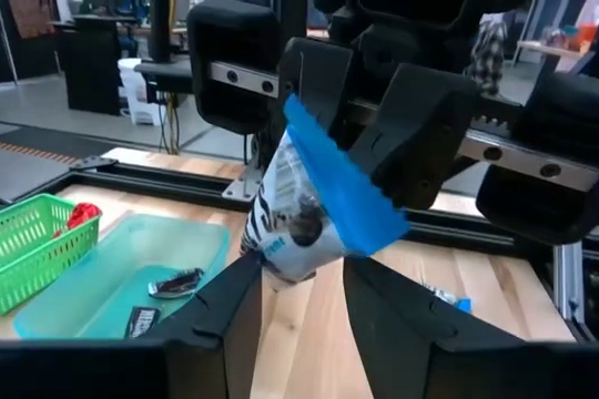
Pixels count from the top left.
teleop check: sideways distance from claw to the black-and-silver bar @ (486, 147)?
Should be 2.9 inches right.
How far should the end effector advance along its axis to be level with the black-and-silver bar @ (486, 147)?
About 1.6 inches along the axis.
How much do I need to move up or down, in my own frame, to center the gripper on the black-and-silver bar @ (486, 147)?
Should be 1.1 inches up.
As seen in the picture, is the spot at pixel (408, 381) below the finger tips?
Yes.
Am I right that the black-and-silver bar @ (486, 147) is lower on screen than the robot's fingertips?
No.
